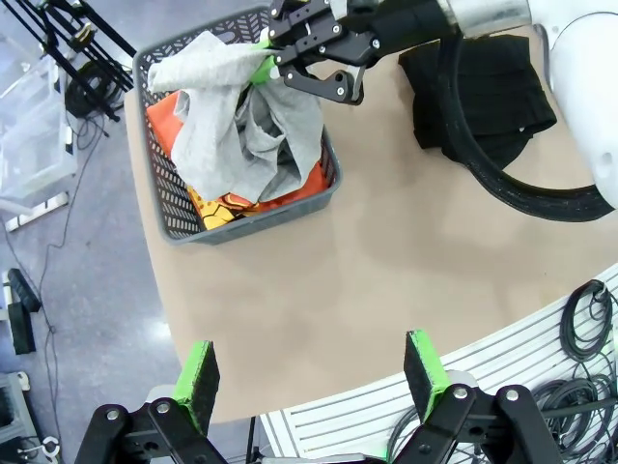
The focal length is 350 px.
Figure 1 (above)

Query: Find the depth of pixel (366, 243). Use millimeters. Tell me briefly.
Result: Maybe 504 mm.
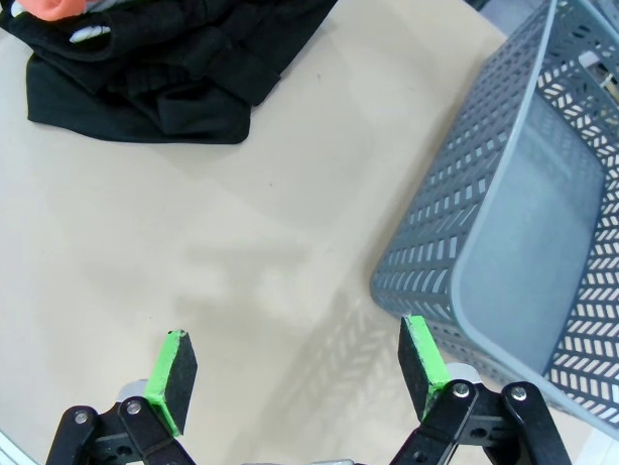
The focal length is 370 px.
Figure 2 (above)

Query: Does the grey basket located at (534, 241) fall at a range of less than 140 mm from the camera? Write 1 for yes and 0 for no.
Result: 0
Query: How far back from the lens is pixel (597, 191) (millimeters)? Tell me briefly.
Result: The depth is 321 mm.
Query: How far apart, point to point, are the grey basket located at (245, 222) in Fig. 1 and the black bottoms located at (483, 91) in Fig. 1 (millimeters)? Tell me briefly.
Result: About 393 mm.
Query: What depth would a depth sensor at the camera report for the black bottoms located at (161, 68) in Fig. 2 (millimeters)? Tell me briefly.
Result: The camera is 199 mm from the black bottoms located at (161, 68) in Fig. 2.
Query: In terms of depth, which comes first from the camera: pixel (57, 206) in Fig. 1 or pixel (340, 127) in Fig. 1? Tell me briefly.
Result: Pixel (340, 127) in Fig. 1 is nearer.
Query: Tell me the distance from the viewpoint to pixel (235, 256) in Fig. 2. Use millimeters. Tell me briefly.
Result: Somewhere near 245 mm.
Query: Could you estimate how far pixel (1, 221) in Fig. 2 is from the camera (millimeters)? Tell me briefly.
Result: Around 212 mm.
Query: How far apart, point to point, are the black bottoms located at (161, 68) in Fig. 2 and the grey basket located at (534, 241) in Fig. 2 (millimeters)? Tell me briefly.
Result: approx 329 mm
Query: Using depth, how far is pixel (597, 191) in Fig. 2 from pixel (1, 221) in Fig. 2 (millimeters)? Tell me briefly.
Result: About 575 mm, straight-line.
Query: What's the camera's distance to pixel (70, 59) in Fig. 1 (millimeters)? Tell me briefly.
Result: It's roughly 1602 mm from the lens.
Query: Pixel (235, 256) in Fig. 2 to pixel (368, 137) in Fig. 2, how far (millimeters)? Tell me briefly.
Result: ~135 mm
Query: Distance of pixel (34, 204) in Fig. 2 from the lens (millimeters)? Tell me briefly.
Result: Depth: 220 mm.
